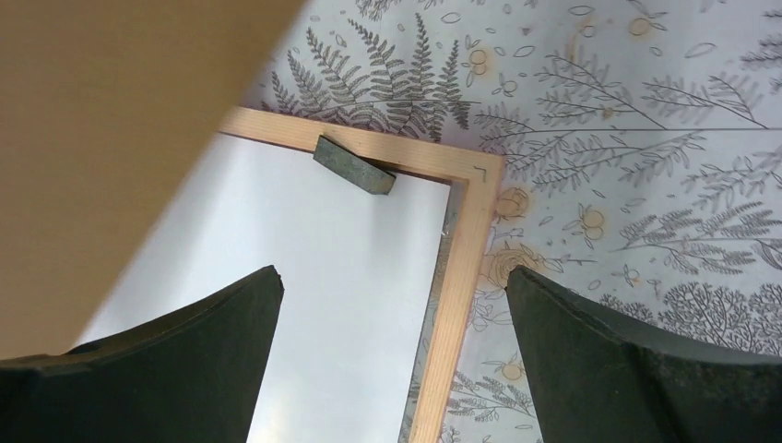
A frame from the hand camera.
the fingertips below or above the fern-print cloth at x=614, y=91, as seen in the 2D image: below
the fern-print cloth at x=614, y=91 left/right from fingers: 11.3 cm right
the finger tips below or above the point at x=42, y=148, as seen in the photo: below
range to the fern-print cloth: 20.2 cm
